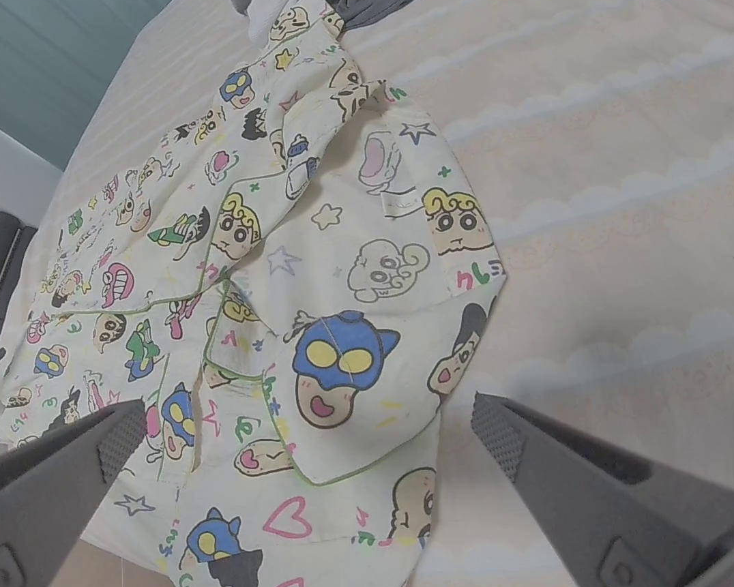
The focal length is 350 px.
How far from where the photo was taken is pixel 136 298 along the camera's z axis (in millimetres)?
281

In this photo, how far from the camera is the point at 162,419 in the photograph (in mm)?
217

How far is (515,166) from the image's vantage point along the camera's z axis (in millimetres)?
188

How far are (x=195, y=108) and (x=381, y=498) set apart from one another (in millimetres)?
467

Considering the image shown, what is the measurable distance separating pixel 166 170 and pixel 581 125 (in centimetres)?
38.2

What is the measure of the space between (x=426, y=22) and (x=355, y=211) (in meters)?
0.198

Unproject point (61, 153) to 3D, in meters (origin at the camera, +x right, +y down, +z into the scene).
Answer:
(-1.918, -0.828, 1.583)

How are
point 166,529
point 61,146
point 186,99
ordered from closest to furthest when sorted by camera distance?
point 166,529 → point 186,99 → point 61,146

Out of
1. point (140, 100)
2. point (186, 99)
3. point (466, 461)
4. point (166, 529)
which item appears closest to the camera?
point (466, 461)

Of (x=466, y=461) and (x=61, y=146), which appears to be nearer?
(x=466, y=461)

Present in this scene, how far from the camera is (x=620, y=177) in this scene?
161mm

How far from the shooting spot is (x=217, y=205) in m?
0.261

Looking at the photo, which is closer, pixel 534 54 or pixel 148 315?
pixel 534 54

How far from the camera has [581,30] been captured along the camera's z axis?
18.9 cm

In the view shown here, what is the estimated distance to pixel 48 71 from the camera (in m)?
1.086

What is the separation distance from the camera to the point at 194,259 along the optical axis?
0.813 ft

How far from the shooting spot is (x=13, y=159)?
1.318 metres

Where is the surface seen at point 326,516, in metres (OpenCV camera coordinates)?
(-0.016, 0.111, 0.163)

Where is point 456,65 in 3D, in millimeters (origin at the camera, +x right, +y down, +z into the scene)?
(71, -160, 222)

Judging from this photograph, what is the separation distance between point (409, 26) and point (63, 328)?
1.541 ft

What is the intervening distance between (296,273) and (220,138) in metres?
0.197

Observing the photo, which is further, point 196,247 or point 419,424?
point 196,247

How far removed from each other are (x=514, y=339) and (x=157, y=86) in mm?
702
